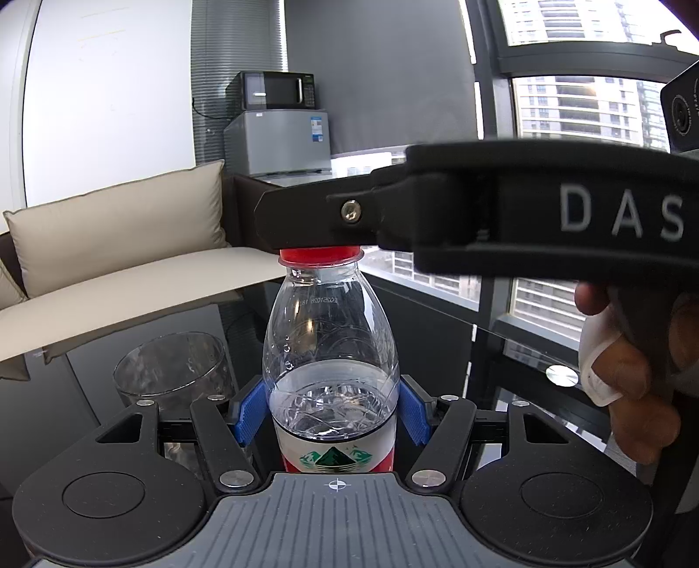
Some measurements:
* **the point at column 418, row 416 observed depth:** 10.5 cm.
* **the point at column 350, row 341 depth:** 10.9 cm.
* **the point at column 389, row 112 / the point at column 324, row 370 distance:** 149.5 cm.
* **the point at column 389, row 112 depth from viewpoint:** 129.0 cm.
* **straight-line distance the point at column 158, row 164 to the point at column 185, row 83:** 44.9 cm.
